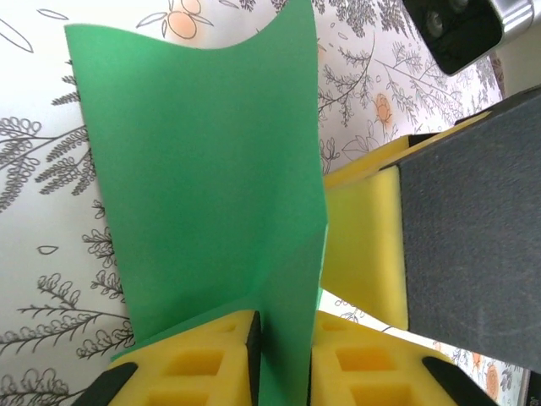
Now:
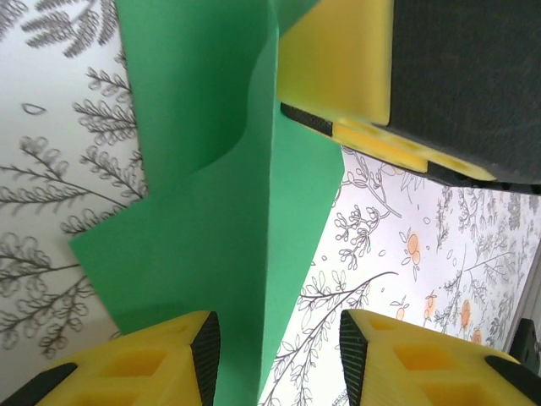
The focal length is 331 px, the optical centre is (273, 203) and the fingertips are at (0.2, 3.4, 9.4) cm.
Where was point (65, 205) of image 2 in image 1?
[79, 330]
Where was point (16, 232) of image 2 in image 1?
[36, 367]
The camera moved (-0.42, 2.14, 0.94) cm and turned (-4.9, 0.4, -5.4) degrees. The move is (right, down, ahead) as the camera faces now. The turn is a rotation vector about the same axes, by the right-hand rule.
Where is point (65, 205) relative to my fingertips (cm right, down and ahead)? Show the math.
Same point in image 1: (79, 330)
Lens distortion: small
Corrected for the turn = (79, 330) rotated by (4.9, -0.4, 5.4) degrees = (71, 281)
Parallax in y = 281 - 205 = 76 px
Pixels from centre = 281 - 203 = 78 px
Depth = (focal length * move down - pixels from centre * move ahead) / parallax = (331 * 2.14 - 78 * 0.94) / 76 = (708.34 - 73.32) / 76 = 635.02 / 76 = 8.4 cm
Right of the camera = (x - centre x) * depth / focal length = (65 - 273) * 8.4 / 331 = -5.3 cm
Down from the camera = (y - centre y) * depth / focal length = (205 - 203) * 8.4 / 331 = 0.1 cm
From the fingertips = (right, down, depth) - fingertips = (-5.3, 0.1, 8.4) - (0.2, 3.4, 9.4) = (-5.5, -3.3, -1.0) cm
Would the fingertips close on that exact spot? no
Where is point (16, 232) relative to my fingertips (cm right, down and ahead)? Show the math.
Same point in image 1: (36, 367)
Lens distortion: small
Corrected for the turn = (36, 367) rotated by (4.9, -0.4, 5.4) degrees = (28, 312)
Parallax in y = 312 - 232 = 80 px
Pixels from centre = 312 - 203 = 109 px
Depth = (focal length * move down - pixels from centre * move ahead) / parallax = (331 * 2.14 - 109 * 0.94) / 80 = (708.34 - 102.46) / 80 = 605.88 / 80 = 7.6 cm
Right of the camera = (x - centre x) * depth / focal length = (16 - 273) * 7.6 / 331 = -5.9 cm
Down from the camera = (y - centre y) * depth / focal length = (232 - 203) * 7.6 / 331 = 0.7 cm
From the fingertips = (right, down, depth) - fingertips = (-5.9, 0.7, 7.6) - (0.2, 3.4, 9.4) = (-6.1, -2.7, -1.8) cm
Would the fingertips close on that exact spot? no
